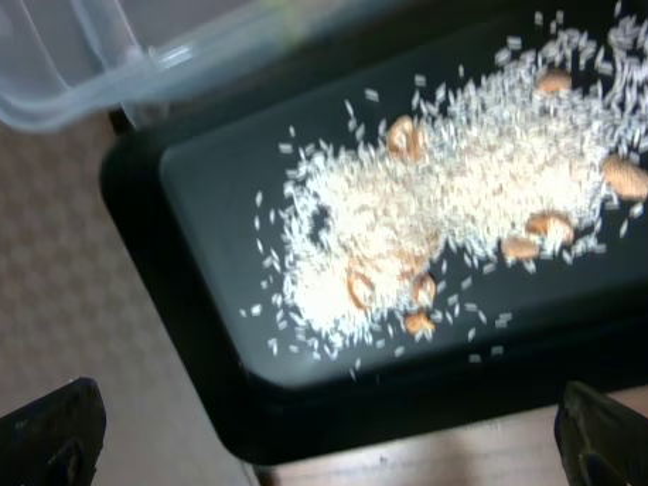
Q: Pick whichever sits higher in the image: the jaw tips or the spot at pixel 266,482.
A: the jaw tips
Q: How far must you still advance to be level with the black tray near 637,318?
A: roughly 13.3 cm
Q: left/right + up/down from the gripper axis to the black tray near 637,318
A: 16.4 cm to the right and 5.9 cm down
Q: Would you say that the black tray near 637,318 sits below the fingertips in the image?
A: no
